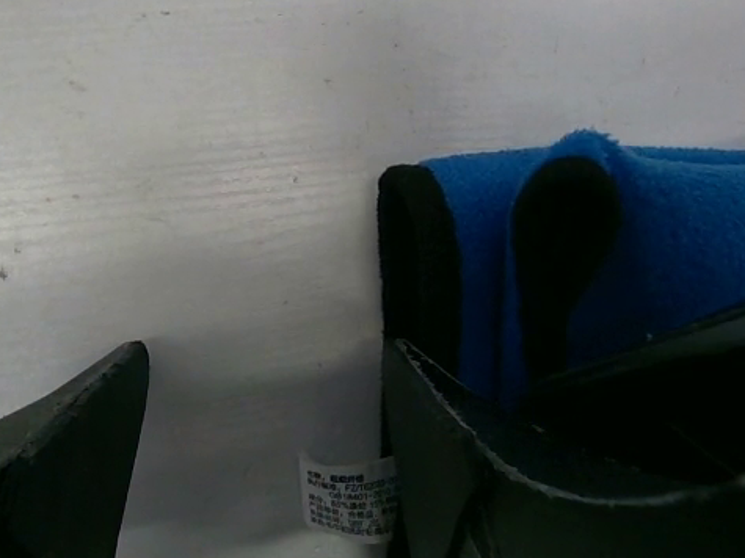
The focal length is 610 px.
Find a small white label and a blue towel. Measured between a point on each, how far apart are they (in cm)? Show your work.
Small white label: at (350, 500), depth ≈ 15.9 cm
Blue towel: at (588, 245), depth ≈ 12.2 cm
Gap across the image ≈ 8.0 cm
Depth gap = 15.9 - 12.2 = 3.7 cm
Total distance = sqrt(gap across the image^2 + depth gap^2) = sqrt(8.0^2 + 3.7^2) = 8.8 cm
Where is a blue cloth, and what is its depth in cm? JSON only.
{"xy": [672, 276], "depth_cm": 11.3}
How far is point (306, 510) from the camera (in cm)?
15.9
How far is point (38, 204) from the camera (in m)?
0.15
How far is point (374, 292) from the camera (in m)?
0.16
